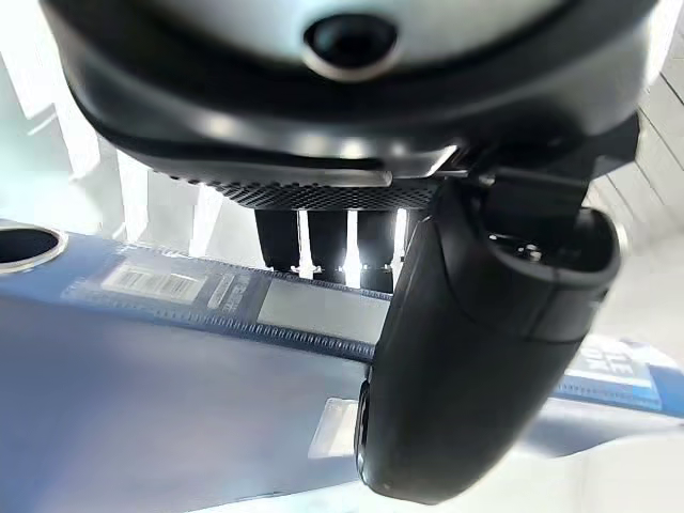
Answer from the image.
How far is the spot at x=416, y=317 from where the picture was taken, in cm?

6.8 cm.

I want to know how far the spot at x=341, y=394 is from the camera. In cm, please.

10.8 cm.

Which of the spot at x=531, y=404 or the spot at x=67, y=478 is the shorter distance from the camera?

The spot at x=531, y=404.

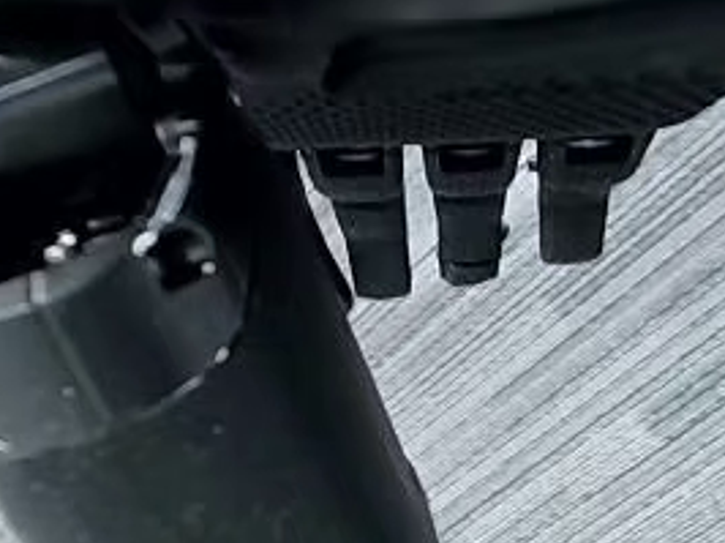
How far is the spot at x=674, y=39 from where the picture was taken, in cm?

6.2 cm.

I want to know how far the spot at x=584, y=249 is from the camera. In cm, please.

16.5 cm.

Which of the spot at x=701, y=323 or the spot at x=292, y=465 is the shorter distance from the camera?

The spot at x=292, y=465.

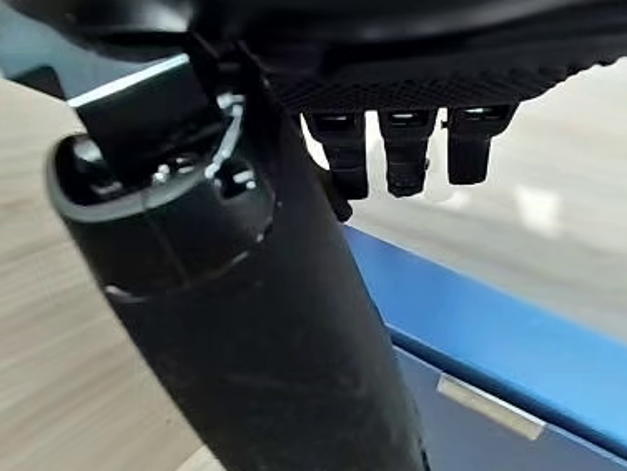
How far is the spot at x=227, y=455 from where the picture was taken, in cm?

7.8 cm.

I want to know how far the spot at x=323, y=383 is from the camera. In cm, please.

7.2 cm.

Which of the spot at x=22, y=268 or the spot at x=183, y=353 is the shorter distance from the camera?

The spot at x=183, y=353.

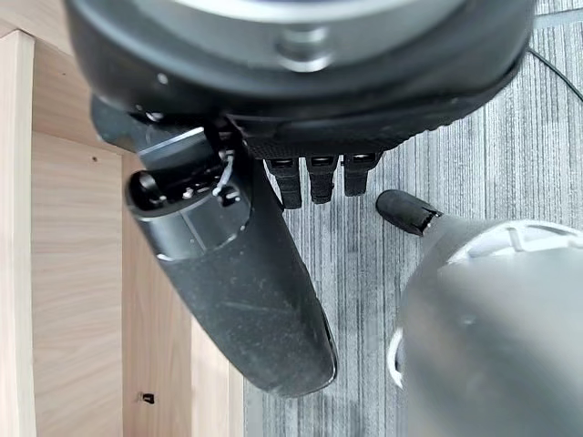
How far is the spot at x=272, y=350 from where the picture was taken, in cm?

8.1 cm.

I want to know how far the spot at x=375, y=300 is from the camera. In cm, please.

58.4 cm.

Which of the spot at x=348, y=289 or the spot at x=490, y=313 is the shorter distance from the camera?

The spot at x=490, y=313.

